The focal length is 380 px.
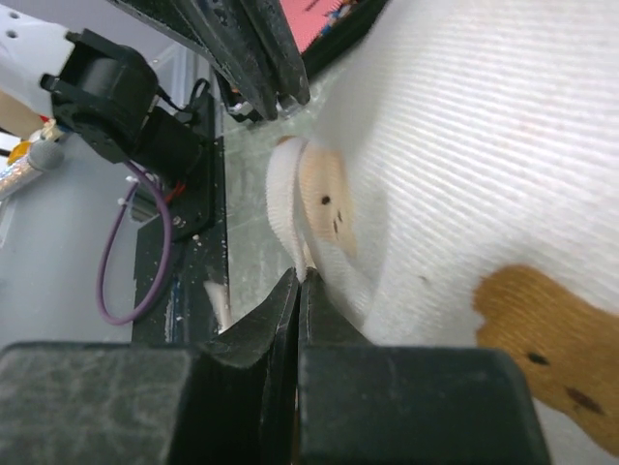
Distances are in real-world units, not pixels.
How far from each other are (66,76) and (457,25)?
0.339 m

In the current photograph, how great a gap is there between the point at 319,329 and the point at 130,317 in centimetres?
34.3

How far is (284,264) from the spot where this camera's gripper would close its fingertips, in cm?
15.9

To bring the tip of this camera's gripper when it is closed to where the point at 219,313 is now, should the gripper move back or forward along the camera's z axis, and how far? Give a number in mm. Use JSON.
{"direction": "forward", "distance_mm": 173}

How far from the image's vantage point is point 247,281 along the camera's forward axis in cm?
32.2

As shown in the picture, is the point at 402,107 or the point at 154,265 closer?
the point at 402,107

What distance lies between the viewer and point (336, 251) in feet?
0.367

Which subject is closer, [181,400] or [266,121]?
[181,400]

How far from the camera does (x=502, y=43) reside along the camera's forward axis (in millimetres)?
62

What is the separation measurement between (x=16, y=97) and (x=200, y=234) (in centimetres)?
18.9

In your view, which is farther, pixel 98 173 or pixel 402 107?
pixel 98 173

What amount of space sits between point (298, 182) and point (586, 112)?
0.081 m

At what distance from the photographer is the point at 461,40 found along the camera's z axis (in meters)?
0.068

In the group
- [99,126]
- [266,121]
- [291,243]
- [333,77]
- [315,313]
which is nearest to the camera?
[315,313]

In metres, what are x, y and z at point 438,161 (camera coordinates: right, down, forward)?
(0.021, -0.012, 0.064)

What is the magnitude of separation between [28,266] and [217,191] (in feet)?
1.238

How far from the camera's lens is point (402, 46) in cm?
8.0

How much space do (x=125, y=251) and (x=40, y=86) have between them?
19.4 centimetres

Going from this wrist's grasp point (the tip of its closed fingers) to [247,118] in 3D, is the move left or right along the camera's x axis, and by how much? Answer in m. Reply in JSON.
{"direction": "left", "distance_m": 0.067}

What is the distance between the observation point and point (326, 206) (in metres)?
0.112

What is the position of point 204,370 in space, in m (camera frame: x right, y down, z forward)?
(-0.011, 0.013, 0.036)

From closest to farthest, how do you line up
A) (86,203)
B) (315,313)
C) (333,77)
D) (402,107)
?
(402,107)
(315,313)
(333,77)
(86,203)

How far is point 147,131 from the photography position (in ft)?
1.210

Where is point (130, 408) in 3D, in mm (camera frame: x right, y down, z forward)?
(-15, 14, 31)

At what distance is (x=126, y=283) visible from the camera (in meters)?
0.406

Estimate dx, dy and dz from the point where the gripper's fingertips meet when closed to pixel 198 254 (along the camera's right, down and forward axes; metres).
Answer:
(-0.109, 0.005, 0.218)

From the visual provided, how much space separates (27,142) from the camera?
72.5 cm
